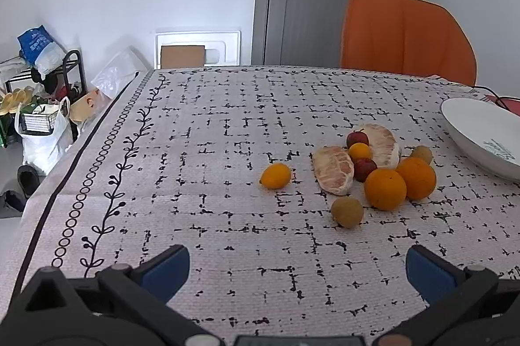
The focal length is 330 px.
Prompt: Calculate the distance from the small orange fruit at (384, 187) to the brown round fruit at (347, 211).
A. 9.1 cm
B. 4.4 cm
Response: B

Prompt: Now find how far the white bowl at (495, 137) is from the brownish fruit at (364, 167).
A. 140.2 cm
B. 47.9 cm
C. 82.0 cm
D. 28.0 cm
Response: D

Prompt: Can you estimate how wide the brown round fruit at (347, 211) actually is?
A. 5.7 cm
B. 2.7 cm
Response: B

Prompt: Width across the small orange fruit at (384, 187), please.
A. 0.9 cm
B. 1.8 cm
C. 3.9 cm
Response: C

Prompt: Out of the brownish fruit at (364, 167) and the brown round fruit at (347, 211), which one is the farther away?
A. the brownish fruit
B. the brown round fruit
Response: A

